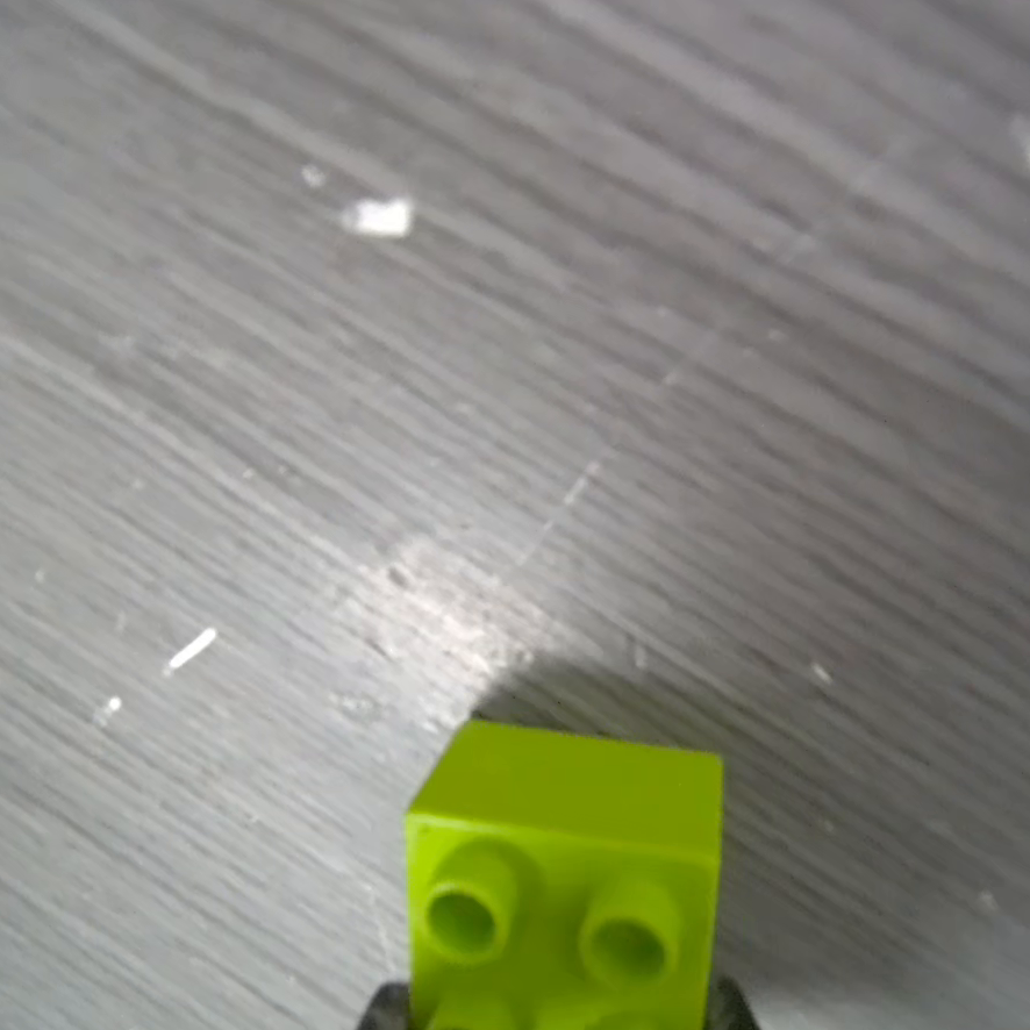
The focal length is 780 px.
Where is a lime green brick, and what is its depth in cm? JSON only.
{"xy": [564, 836], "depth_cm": 7.4}
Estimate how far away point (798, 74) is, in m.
0.068
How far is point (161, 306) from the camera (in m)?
0.087
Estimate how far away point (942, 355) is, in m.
0.072
